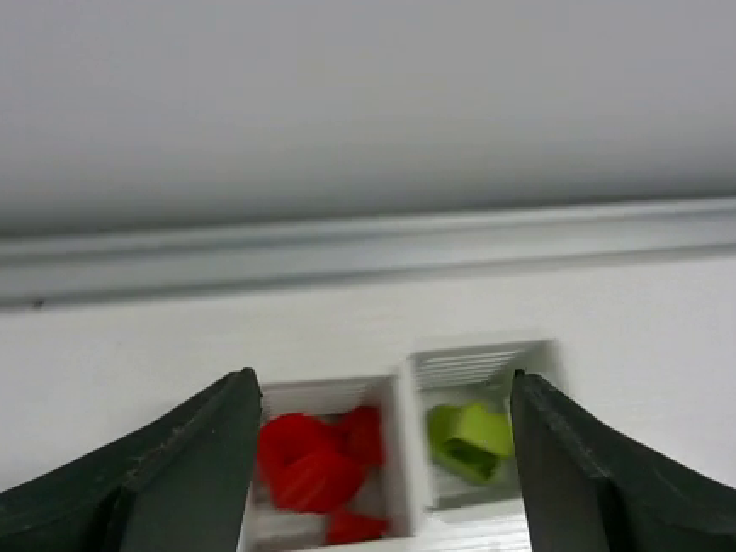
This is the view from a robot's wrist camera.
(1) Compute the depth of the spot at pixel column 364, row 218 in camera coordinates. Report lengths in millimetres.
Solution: 479 millimetres from the camera.
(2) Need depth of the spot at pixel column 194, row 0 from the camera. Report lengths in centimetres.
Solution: 27.0 centimetres.
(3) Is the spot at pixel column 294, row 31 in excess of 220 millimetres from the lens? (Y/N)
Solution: Y.
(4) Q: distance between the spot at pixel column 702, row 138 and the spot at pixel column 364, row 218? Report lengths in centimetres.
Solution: Estimated: 23.3 centimetres.
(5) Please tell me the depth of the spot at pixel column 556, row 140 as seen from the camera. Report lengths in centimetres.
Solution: It's about 40.6 centimetres away.
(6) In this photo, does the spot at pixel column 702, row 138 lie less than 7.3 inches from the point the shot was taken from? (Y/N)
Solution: N.
